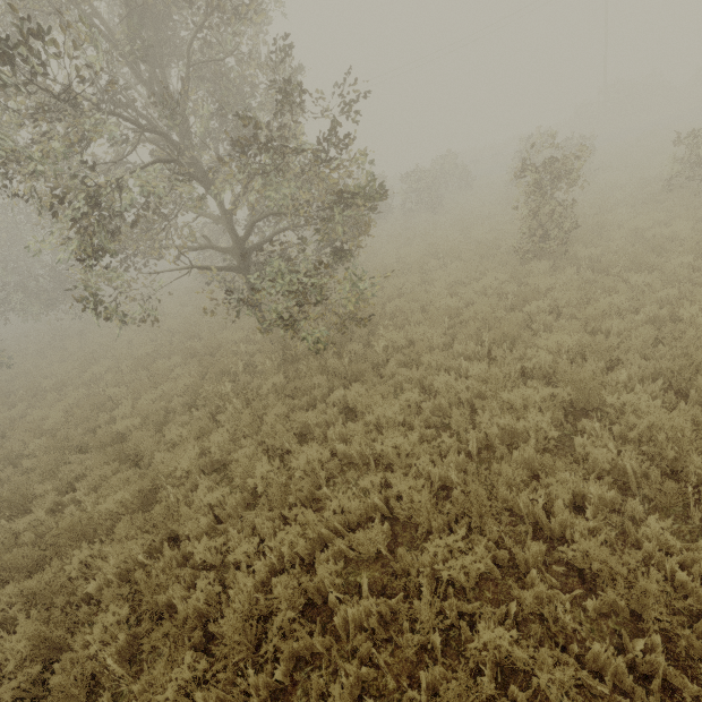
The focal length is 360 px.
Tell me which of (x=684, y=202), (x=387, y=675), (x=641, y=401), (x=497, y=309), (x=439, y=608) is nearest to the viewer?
(x=387, y=675)

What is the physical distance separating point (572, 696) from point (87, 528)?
6667 mm

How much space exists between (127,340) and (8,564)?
11.9m

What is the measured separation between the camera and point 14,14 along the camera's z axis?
6078mm

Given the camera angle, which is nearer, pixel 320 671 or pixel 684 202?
pixel 320 671

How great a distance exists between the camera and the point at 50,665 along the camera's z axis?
170 inches

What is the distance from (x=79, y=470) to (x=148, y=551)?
3.58 metres

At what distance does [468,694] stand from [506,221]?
14.9 meters

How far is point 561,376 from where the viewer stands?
540 centimetres

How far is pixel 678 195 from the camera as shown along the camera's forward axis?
11.1 meters

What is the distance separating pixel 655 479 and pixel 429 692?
3199mm

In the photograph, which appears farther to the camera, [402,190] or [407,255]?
[402,190]

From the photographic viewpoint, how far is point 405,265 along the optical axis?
13.8m

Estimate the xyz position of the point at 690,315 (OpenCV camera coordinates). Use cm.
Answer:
(557, -59, 591)

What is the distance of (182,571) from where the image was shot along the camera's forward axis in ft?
15.7

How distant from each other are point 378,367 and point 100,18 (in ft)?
31.1

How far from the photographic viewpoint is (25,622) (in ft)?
14.4

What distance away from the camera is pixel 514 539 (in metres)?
4.17

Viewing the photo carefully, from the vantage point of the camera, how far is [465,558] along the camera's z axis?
3575mm

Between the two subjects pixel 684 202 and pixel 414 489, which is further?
pixel 684 202

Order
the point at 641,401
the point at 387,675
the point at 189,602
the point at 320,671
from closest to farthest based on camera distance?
the point at 387,675
the point at 320,671
the point at 189,602
the point at 641,401

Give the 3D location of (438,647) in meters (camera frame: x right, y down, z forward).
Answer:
(0.81, 2.72, 3.34)

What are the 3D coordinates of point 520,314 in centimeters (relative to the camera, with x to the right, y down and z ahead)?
(368, -81, 783)
